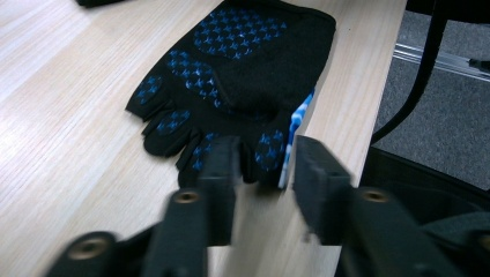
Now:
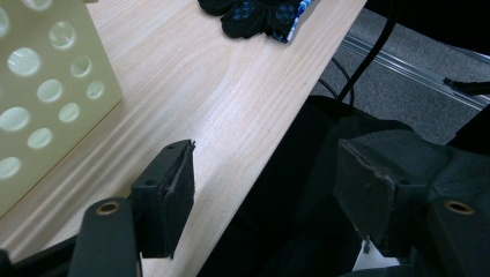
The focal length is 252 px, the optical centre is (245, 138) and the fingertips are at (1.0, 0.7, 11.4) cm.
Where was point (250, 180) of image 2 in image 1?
out of view
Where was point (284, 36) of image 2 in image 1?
[274, 183]
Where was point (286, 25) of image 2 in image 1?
[273, 172]
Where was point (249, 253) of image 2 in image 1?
out of view
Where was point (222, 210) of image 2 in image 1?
out of view
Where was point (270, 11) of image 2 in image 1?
[248, 149]
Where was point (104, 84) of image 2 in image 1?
out of view
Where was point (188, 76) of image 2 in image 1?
out of view
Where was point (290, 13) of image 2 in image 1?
[277, 144]
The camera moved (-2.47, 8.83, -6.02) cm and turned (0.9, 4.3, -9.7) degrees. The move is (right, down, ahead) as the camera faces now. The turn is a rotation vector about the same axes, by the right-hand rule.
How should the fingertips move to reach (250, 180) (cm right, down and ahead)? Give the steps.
Match in image 1: out of view, so can't triangulate
Estimated depth ≈ 12.8 cm
Right of the camera = (x − centre x) × depth / focal length = (250 − 245) × 12.8 / 252 = 0.3 cm
Down from the camera = (y − centre y) × depth / focal length = (180 − 138) × 12.8 / 252 = 2.1 cm
Offset = (right, down, depth) − fingertips = (0.3, 2.1, 12.8) − (1.0, 0.7, 11.4) = (-0.7, 1.4, 1.4) cm
Between the fingers? maybe
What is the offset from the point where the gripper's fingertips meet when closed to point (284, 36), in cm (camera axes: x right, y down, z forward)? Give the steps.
Match in image 1: (274, 183)
Lens distortion: small
Without the rotation = (274, 183) rotated by (-0.9, -4.3, 9.7) degrees = (247, 190)
Parallax in y = 190 − 36 = 154 px
Pixels from centre = 190 − 138 = 52 px
Depth = (focal length × move down − pixels from centre × move ahead) / parallax = (252 × 8.83 − 52 × (-6.02)) / 154 = (2225.16 − (-313.04)) / 154 = 2538.2 / 154 = 16.5 cm
Right of the camera = (x − centre x) × depth / focal length = (284 − 245) × 16.5 / 252 = 2.6 cm
Down from the camera = (y − centre y) × depth / focal length = (36 − 138) × 16.5 / 252 = -6.7 cm
Offset = (right, down, depth) − fingertips = (2.6, -6.7, 16.5) − (1.0, 0.7, 11.4) = (1.6, -7.4, 5.1) cm
Between the fingers? no
